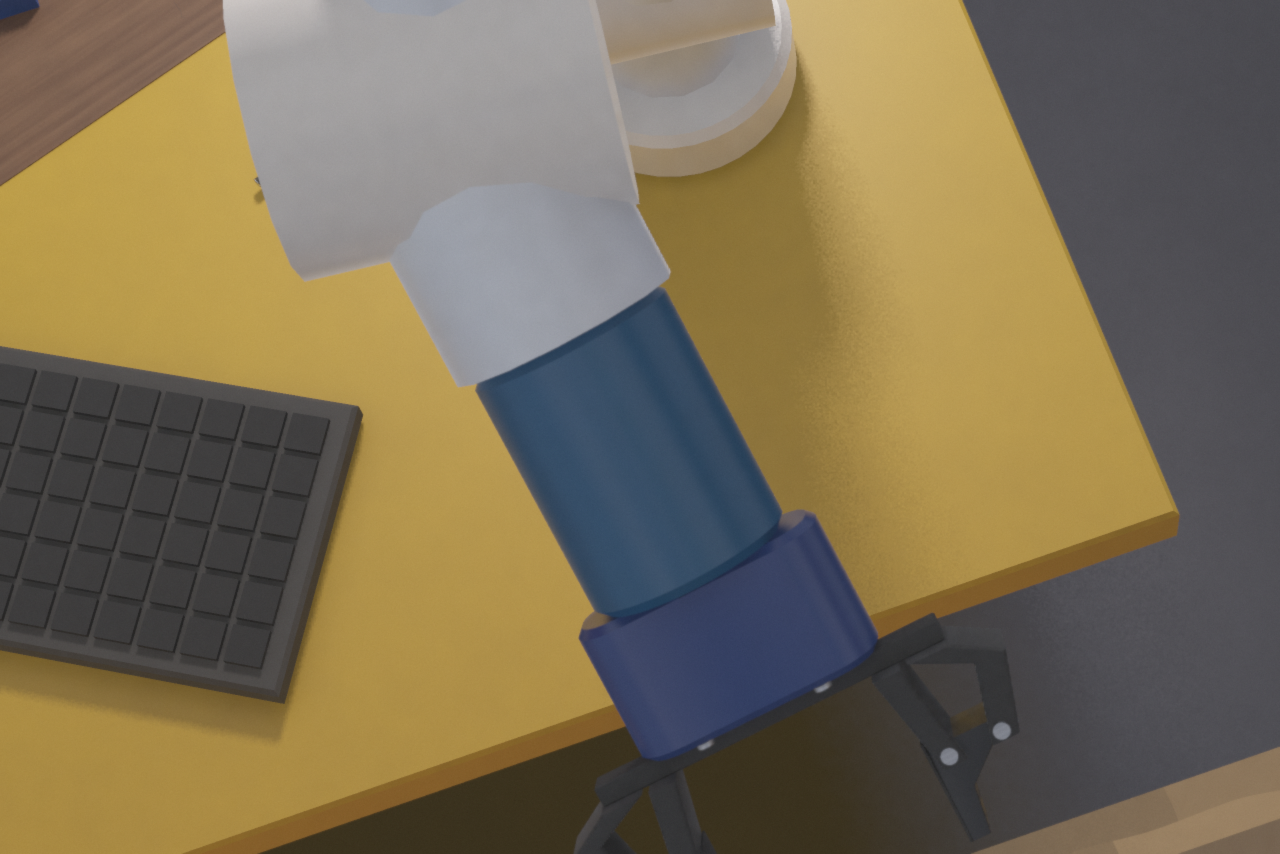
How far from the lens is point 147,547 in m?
1.24

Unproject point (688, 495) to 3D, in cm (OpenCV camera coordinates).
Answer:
(1.2, 1.7, 74.1)

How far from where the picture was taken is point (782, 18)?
127.1 cm

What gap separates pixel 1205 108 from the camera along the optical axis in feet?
6.88

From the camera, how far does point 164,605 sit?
4.025 ft

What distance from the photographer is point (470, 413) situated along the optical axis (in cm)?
125.9

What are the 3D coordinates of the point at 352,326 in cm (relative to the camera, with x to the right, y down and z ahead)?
(-12.4, -4.3, 128.1)

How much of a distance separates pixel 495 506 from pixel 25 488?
199 millimetres

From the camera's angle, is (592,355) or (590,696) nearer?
(592,355)

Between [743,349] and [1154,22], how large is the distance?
96.5 centimetres

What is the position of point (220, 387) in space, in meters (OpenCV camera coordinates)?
(-0.179, -0.017, 1.261)

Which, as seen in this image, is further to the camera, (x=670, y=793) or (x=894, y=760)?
(x=894, y=760)

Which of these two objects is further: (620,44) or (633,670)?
(620,44)

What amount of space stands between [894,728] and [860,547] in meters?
0.76

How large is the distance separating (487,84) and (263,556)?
0.55 m

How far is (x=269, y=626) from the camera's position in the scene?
1.22 metres

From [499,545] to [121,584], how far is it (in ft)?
0.52

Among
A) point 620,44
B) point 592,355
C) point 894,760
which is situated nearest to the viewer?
point 592,355

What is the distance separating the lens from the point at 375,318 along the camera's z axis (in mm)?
1281

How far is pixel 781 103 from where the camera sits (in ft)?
4.20

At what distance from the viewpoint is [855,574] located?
3.974ft

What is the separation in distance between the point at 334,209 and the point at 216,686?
0.53m

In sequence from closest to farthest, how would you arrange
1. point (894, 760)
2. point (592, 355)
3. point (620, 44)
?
point (592, 355) < point (620, 44) < point (894, 760)
